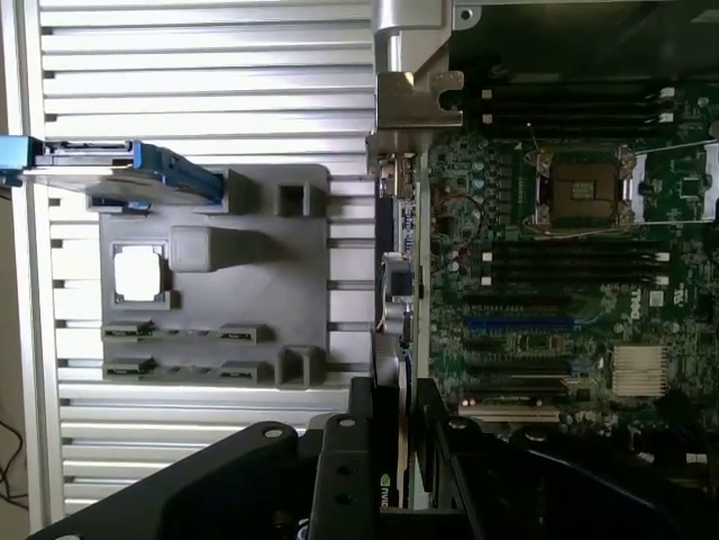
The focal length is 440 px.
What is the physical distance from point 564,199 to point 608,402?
185 mm

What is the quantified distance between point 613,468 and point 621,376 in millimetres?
349

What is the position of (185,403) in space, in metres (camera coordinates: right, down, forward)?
(-0.170, 0.126, 0.433)

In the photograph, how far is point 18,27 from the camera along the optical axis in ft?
1.358

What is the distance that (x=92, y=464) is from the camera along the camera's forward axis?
446mm

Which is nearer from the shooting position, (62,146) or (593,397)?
(62,146)

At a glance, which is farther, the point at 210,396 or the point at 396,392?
the point at 210,396

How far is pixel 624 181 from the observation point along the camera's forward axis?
37.4cm

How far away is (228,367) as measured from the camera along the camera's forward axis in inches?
15.83

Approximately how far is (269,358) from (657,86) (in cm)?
41.4

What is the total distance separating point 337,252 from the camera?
418mm

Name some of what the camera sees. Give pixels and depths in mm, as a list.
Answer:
- motherboard [563,293]: 387 mm

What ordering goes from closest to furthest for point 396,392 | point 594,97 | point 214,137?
point 396,392, point 594,97, point 214,137

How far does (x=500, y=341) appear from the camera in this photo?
39.5cm

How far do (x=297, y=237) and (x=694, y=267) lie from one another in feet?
1.157

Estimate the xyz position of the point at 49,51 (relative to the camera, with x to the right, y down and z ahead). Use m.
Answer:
(-0.296, -0.214, 0.419)

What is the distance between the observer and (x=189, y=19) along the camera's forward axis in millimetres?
408

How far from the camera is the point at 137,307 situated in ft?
1.348
